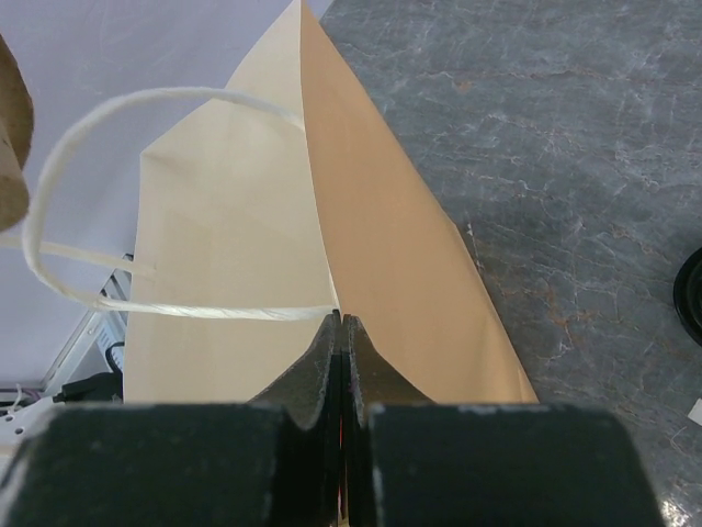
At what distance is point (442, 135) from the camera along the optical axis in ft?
1.460

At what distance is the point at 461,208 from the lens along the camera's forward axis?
0.414 meters

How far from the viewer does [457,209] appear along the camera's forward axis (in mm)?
416

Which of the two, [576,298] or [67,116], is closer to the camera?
[576,298]

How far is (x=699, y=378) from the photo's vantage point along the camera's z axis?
29.3 cm

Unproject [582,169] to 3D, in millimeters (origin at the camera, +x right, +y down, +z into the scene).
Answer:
(200, -81, 364)

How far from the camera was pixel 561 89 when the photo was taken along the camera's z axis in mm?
391

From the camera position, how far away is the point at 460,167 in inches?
16.76

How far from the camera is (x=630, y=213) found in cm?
33.9

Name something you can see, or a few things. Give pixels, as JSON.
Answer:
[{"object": "bag", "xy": [378, 253]}]

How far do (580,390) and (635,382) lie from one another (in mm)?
37

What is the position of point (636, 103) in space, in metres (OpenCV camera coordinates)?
(0.241, -0.134, 0.355)

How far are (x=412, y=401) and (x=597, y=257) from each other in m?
0.328

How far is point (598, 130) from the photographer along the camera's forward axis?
0.366 meters

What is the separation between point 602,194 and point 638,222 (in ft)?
0.116

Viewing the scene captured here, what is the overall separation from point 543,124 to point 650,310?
0.608ft

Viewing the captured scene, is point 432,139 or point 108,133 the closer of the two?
point 432,139

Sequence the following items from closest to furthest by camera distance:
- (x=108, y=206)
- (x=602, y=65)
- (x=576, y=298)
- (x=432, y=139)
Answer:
(x=576, y=298)
(x=602, y=65)
(x=432, y=139)
(x=108, y=206)
